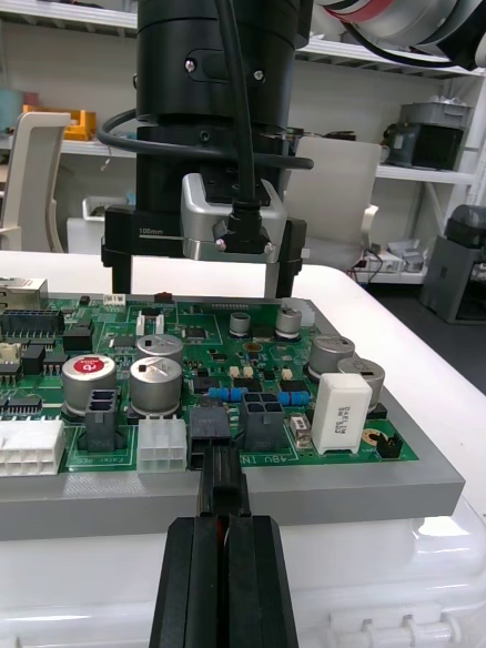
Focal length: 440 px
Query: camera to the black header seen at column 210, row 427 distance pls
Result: About 5.3 inches.
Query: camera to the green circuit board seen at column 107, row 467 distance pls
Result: About 5.1 inches.
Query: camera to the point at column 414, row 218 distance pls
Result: About 123.9 inches.
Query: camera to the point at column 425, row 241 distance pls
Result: About 119.7 inches.
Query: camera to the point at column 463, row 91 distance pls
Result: About 109.0 inches.
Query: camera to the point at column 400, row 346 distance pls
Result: About 23.2 inches.
